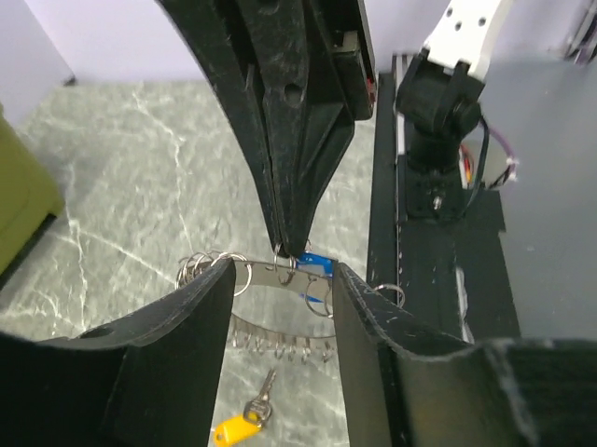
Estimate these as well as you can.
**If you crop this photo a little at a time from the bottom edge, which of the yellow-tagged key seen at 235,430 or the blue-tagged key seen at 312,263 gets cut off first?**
the yellow-tagged key

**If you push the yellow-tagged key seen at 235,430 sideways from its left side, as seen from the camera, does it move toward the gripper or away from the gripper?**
toward the gripper

